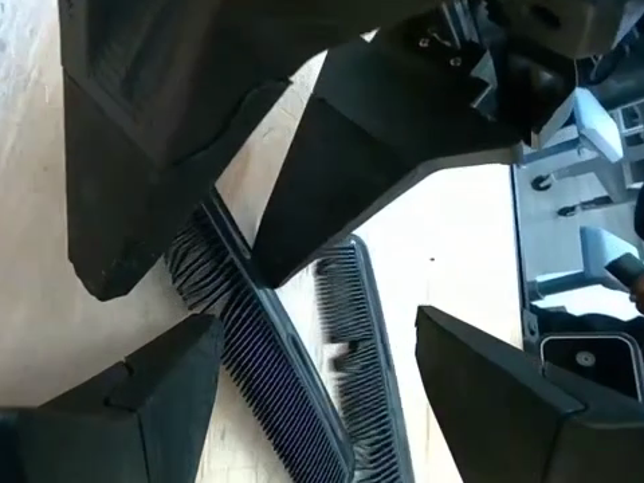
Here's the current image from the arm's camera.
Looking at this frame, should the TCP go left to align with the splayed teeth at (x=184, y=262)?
yep

